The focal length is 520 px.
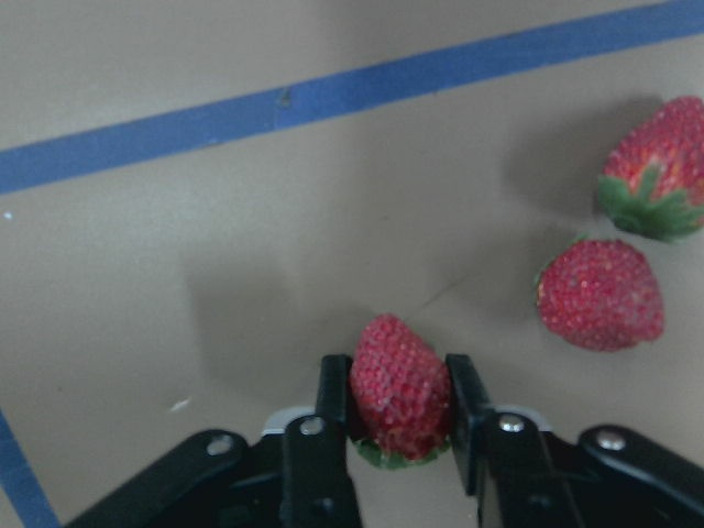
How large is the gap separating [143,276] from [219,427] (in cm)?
5.0

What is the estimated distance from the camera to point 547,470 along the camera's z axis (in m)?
0.09

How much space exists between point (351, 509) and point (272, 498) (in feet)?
0.04

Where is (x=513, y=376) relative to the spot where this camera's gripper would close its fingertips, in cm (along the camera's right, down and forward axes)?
(3.7, -0.3, 0.3)

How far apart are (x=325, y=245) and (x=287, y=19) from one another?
5.7 centimetres

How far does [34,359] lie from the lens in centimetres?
13.6

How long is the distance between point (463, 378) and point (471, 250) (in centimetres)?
3.6

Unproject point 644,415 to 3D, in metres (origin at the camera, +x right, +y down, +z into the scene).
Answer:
(0.097, 0.052, 0.176)

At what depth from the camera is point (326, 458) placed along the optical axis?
0.10m

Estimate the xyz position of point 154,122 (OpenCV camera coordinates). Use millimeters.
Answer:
(-50, -34, 124)

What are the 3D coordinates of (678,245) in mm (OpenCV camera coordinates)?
(97, -5, 158)

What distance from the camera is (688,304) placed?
16.5 centimetres

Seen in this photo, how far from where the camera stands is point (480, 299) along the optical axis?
0.15 meters

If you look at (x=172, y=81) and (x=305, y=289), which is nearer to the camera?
(x=172, y=81)

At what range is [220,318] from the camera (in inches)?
5.55

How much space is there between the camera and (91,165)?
0.12 meters

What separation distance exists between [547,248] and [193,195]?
0.328 feet

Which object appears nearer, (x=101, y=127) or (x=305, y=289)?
(x=101, y=127)

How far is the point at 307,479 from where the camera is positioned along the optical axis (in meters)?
0.09

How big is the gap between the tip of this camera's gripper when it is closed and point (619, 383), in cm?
7.5

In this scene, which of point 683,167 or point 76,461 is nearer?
point 683,167

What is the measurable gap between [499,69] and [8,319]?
142 millimetres

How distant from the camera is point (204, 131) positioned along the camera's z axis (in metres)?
0.13

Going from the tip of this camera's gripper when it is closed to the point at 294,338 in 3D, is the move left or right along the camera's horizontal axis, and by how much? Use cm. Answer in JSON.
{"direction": "left", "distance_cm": 3.0}

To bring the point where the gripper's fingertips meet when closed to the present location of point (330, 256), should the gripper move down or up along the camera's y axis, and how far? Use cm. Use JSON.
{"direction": "up", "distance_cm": 4.0}
